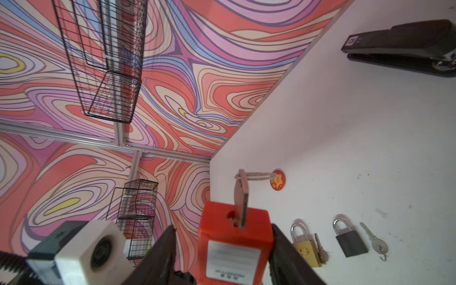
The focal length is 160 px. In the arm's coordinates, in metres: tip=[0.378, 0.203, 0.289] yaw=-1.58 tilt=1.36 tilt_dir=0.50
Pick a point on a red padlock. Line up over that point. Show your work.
Red padlock: pixel (235, 249)
Spot straight below the gripper: (425, 239)
Gap right in the image ≈ 0.015 m, ignoring height (the point only appears left of the landing spot because of the viewpoint)
Gap up in the image ≈ -0.008 m
Image right, in the arm's axes = (cos(yaw), sin(yaw)) = (cos(-1.58), sin(-1.58)) = (-0.009, -1.000)
Image up, in the arm's axes = (-sin(yaw), cos(yaw)) = (1.000, -0.009)
Move = gap right · image right + gap up · image up = 0.015 · (-0.009, -1.000) + (-0.008) · (1.000, -0.009) = (-0.008, -0.015) m
New position = tip + move = (0.378, 0.203) + (-0.008, -0.015) = (0.370, 0.188) m
Distance to move = √((-0.008)² + (-0.015)²) = 0.017 m
Already lined up (within 0.02 m)? 0.017 < 0.02, so yes
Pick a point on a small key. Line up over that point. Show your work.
Small key: pixel (323, 256)
Spot straight below the gripper: (425, 239)
Gap right in the image ≈ -0.138 m
Gap up in the image ≈ -0.022 m
Image right, in the arm's axes = (cos(yaw), sin(yaw)) = (cos(-1.58), sin(-1.58)) = (-0.009, -1.000)
Image up, in the arm's axes = (-sin(yaw), cos(yaw)) = (1.000, -0.009)
Move = gap right · image right + gap up · image up = -0.138 · (-0.009, -1.000) + (-0.022) · (1.000, -0.009) = (-0.021, 0.138) m
New position = tip + move = (0.378, 0.203) + (-0.021, 0.138) = (0.357, 0.341) m
Distance to move = √((-0.021)² + 0.138²) = 0.140 m
Already lined up (within 0.02 m)? 0.140 ≥ 0.02, so no
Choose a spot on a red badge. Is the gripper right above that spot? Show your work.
Red badge: pixel (277, 183)
Spot straight below the gripper: (425, 239)
Gap right in the image ≈ -0.204 m
Gap up in the image ≈ 0.122 m
Image right, in the arm's axes = (cos(yaw), sin(yaw)) = (cos(-1.58), sin(-1.58)) = (-0.009, -1.000)
Image up, in the arm's axes = (-sin(yaw), cos(yaw)) = (1.000, -0.009)
Move = gap right · image right + gap up · image up = -0.204 · (-0.009, -1.000) + 0.122 · (1.000, -0.009) = (0.124, 0.203) m
New position = tip + move = (0.378, 0.203) + (0.124, 0.203) = (0.502, 0.406) m
Distance to move = √(0.124² + 0.203²) = 0.238 m
Lined up (within 0.02 m)? 0.238 ≥ 0.02, so no
